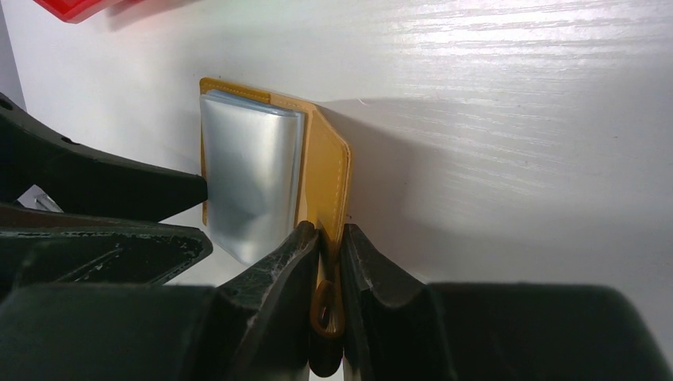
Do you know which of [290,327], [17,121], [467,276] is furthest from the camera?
[17,121]

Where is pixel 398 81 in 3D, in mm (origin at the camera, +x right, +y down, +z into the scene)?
(27, -45, 141)

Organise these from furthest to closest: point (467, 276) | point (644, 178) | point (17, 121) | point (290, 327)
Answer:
1. point (17, 121)
2. point (467, 276)
3. point (644, 178)
4. point (290, 327)

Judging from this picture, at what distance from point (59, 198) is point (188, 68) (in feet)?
0.361

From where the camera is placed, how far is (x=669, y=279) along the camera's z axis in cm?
10.3

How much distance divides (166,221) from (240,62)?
0.163 metres

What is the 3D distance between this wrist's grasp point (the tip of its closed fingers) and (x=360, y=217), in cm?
2.6

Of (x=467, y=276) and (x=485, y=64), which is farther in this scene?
(x=467, y=276)

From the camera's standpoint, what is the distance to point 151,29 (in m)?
0.245

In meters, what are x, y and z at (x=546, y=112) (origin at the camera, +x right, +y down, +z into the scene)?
(0.071, -0.025, 0.113)

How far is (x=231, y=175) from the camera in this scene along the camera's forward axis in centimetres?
19.8

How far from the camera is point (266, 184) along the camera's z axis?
0.606ft

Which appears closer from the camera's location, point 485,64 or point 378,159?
point 485,64

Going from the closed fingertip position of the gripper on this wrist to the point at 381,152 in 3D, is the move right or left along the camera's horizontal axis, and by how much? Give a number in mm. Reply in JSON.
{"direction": "right", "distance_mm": 24}

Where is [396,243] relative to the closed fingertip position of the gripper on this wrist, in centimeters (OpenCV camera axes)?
(3.2, 0.7, 1.1)

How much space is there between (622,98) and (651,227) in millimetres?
40

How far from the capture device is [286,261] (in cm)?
9.6

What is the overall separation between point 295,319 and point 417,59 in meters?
0.107

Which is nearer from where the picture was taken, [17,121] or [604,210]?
[604,210]

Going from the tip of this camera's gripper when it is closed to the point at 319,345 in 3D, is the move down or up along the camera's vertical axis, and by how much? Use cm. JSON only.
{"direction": "down", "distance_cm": 2.8}

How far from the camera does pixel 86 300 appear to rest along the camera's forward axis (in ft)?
0.106

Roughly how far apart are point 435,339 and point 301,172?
0.148m

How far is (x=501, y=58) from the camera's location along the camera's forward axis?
0.384ft

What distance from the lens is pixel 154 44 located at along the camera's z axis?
0.813 ft

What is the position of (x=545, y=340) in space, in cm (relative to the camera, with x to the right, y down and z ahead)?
(1.9, 1.3, 3.0)

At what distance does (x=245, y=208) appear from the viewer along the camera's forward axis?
7.80 inches

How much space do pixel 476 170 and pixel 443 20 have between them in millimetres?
57
